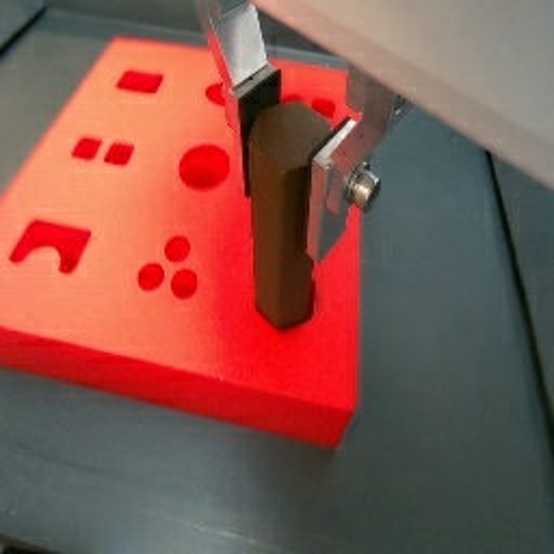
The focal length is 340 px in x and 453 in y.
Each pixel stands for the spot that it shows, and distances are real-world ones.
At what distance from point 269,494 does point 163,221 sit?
13.8 cm

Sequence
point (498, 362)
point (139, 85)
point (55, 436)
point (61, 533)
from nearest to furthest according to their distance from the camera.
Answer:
point (61, 533), point (55, 436), point (498, 362), point (139, 85)

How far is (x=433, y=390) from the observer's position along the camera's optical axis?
0.22 meters

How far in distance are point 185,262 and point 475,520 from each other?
7.84 inches

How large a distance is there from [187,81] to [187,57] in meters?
0.03

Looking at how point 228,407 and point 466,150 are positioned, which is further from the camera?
point 466,150

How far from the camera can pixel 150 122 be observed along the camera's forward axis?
256 mm

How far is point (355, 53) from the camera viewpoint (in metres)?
0.08

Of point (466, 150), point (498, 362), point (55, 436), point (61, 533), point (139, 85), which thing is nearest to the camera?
point (61, 533)

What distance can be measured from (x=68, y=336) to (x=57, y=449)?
0.06 m

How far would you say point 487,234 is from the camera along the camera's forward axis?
28.8 centimetres

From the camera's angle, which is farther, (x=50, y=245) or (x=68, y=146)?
(x=68, y=146)

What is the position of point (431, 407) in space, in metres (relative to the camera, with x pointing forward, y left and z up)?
(0.217, -0.104, -0.064)

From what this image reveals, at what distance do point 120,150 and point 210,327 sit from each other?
137mm

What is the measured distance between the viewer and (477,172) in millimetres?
324

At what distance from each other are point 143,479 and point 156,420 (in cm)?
2.5

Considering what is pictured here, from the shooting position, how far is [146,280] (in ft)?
0.65

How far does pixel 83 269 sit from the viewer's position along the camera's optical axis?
0.636ft

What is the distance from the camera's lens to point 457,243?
0.923 feet

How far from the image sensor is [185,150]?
243 millimetres

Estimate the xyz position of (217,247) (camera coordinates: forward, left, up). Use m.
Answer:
(0.205, 0.032, 0.013)

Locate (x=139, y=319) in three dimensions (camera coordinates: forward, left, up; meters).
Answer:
(0.181, 0.070, -0.017)

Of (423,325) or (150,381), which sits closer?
(150,381)
